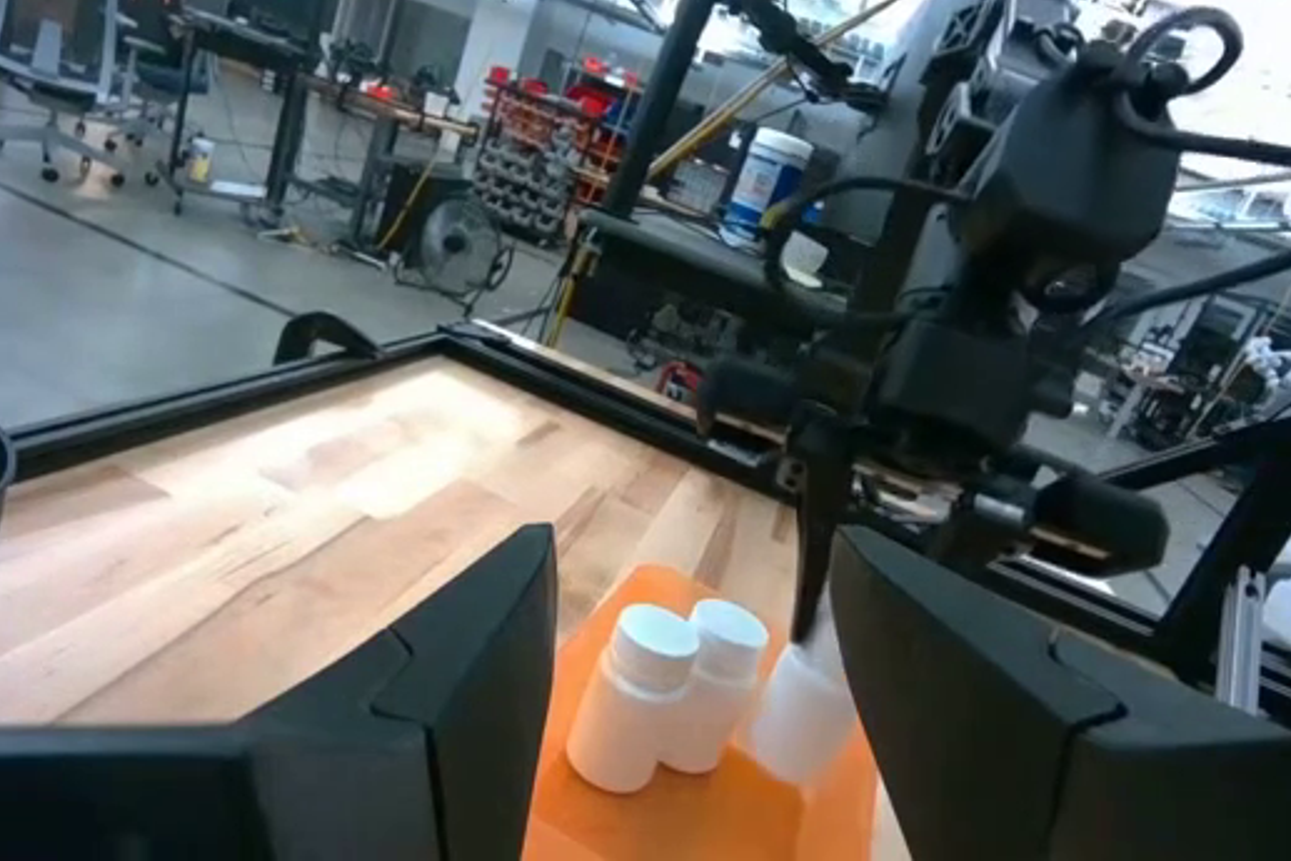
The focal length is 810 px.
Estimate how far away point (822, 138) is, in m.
1.359
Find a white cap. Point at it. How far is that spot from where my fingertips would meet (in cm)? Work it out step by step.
Where the fingertips would meet: pixel (698, 560), depth ≈ 11.0 cm
White cap: pixel (652, 647), depth ≈ 32.1 cm
Ahead = object depth − fingertip depth = 32.1 − 11.0 = 21.1 cm
Right of the fingertips ≈ 0.1 cm
Down from the fingertips ≈ 7.2 cm
Distance = √(ahead² + right² + down²) = √(21.1² + 0.1² + 7.2²) = 22.3 cm
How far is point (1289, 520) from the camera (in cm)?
60.3
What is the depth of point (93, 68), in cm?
408.0
